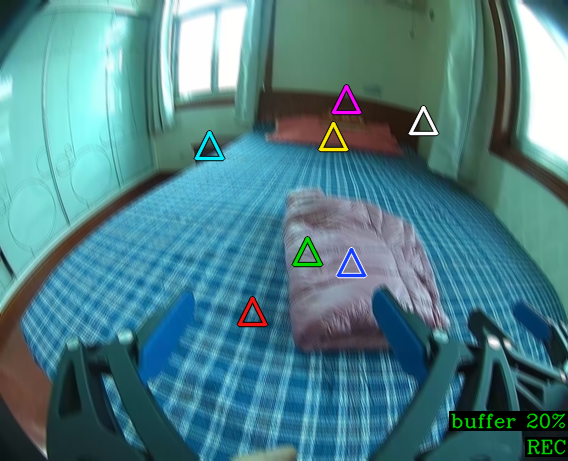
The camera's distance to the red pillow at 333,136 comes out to 57.1 inches.
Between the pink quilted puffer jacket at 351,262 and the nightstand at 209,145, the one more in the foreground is the pink quilted puffer jacket.
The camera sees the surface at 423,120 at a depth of 61.6 inches.
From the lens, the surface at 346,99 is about 65.8 inches away.
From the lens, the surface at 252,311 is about 11.7 inches away.
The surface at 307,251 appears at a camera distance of 12.4 inches.
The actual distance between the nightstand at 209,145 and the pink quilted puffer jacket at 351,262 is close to 69.8 inches.
